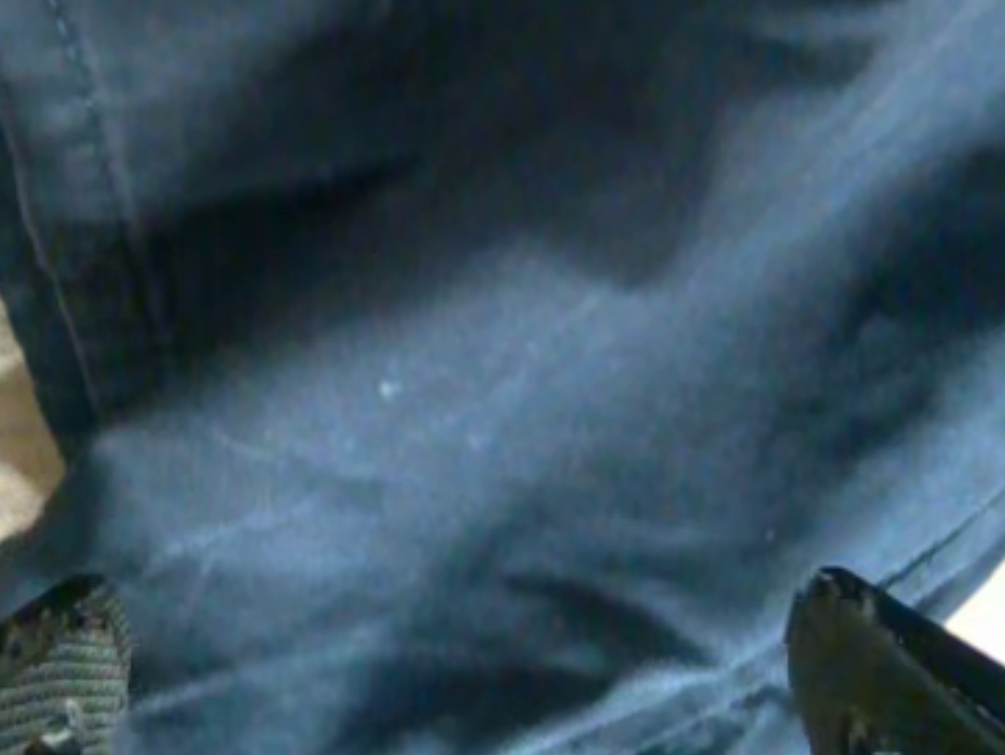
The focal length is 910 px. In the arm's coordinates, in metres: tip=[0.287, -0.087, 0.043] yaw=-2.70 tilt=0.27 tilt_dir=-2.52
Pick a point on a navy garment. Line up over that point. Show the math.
Navy garment: at (655, 190)
Spot straight below the gripper: (366, 380)
Error right in the image ≈ 0.033 m
Error up in the image ≈ 0.037 m
Image right, in the arm's axes = (cos(yaw), sin(yaw)) = (cos(-2.70), sin(-2.70)) = (-0.904, -0.427)
Image up, in the arm's axes = (-sin(yaw), cos(yaw)) = (0.427, -0.904)
Move = error right · image right + error up · image up = 0.033 · (-0.904, -0.427) + 0.037 · (0.427, -0.904) = (-0.014, -0.048) m
New position = tip + move = (0.287, -0.087) + (-0.014, -0.048) = (0.273, -0.135) m
Length of the move = √((-0.014)² + (-0.048)²) = 0.050 m
Lined up before moving (within 0.02 m)? 0.050 ≥ 0.02, so no
